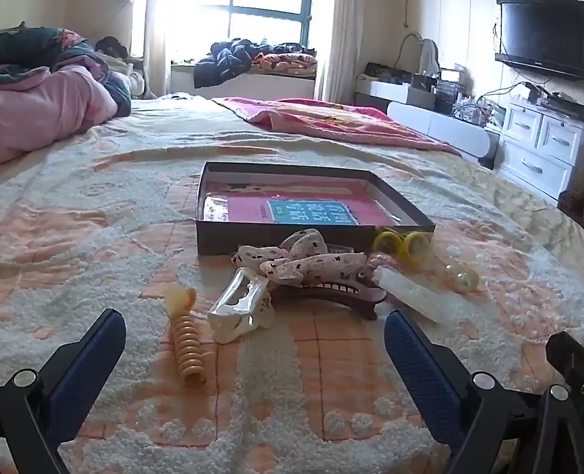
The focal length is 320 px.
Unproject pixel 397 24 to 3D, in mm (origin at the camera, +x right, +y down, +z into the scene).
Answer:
(1188, -2183, 2652)

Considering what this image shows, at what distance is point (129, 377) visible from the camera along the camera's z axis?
180mm

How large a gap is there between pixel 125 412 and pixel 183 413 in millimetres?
39

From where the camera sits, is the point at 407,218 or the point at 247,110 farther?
the point at 247,110

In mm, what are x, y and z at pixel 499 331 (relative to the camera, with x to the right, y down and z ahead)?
(215, 96, 264)

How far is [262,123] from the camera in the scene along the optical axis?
3.288ft

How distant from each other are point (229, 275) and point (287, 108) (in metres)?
1.23

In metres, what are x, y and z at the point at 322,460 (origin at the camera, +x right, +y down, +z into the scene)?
(0.023, 0.134, 0.156)

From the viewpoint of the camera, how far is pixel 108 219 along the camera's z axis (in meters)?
0.39

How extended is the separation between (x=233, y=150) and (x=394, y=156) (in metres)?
0.47

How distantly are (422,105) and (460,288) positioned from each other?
95.12 inches

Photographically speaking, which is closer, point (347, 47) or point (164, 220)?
point (164, 220)

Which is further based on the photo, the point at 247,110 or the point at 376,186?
the point at 247,110

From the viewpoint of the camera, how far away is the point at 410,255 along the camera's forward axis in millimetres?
363

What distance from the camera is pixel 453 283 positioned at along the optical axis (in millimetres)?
333

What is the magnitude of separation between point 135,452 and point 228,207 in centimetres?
35.1

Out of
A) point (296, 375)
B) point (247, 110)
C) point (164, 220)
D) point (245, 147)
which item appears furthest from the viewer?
point (247, 110)

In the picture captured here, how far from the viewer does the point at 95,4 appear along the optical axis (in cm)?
188.2

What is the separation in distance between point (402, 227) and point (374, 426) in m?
0.25

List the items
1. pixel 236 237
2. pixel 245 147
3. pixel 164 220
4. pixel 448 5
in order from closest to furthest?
1. pixel 236 237
2. pixel 164 220
3. pixel 245 147
4. pixel 448 5

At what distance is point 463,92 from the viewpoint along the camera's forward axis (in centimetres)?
204.9

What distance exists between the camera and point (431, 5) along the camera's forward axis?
217.5 centimetres

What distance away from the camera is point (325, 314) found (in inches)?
10.45
